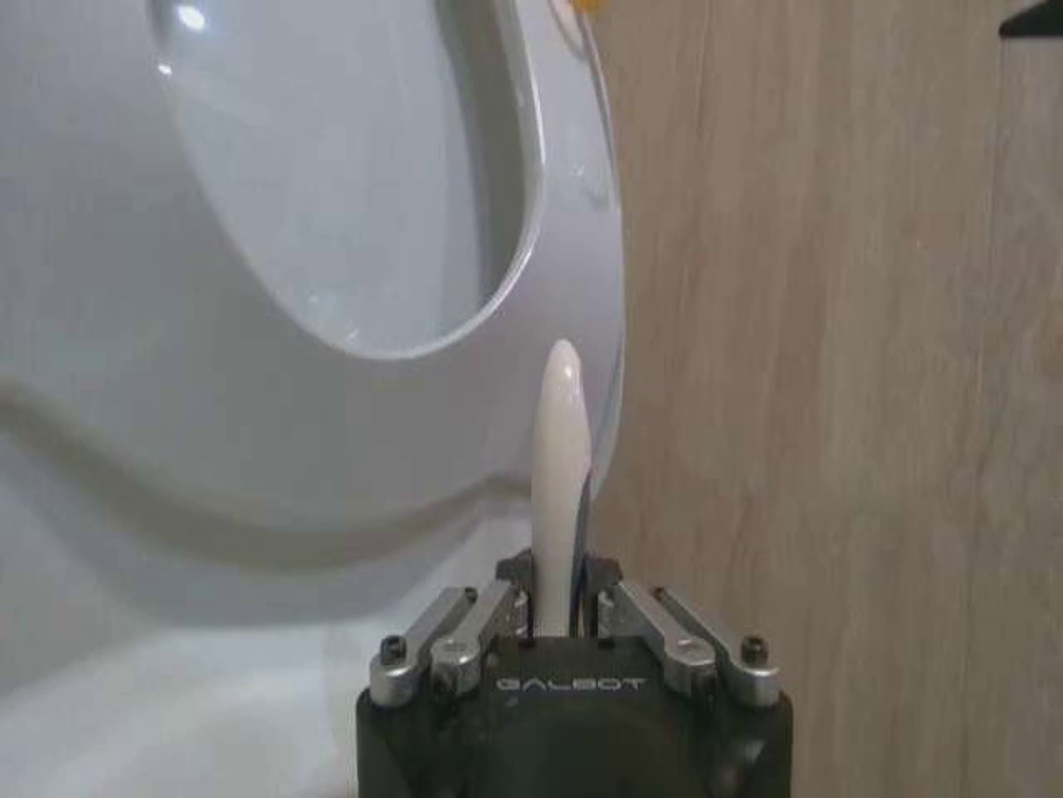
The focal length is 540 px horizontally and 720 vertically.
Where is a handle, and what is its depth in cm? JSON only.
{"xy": [560, 464], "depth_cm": 19.9}
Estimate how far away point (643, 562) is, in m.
0.708
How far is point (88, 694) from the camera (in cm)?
20.3
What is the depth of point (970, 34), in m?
0.531
